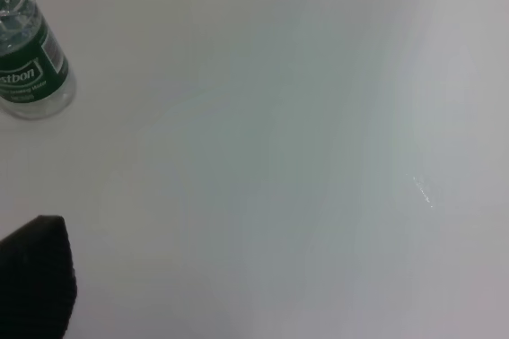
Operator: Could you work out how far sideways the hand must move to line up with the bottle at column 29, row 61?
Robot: 0.168 m left
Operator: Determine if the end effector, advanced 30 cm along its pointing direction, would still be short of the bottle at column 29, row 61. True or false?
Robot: false
